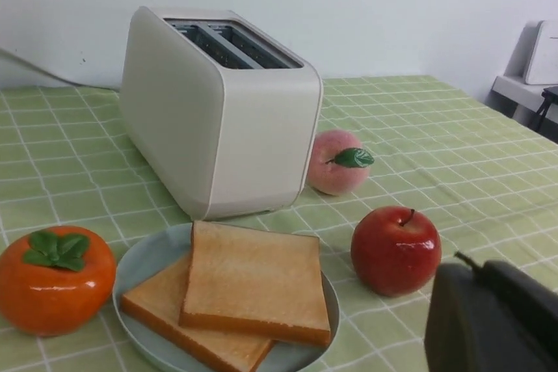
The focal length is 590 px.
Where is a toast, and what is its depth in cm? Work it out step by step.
Pixel: (253, 291)
Opposite edges: (188, 274), (322, 292)
Size in the image = sqrt((322 - 188)^2 + (292 - 274)^2) = 135 px
Real size ≈ 10.9 cm
Depth = focal length * real size / size in the image = 590 * 10.9 / 135 = 47.6 cm
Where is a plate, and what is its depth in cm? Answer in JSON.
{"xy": [160, 248], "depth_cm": 51.8}
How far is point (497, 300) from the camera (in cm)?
10.0
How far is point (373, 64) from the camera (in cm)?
112.2
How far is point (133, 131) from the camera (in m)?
0.659
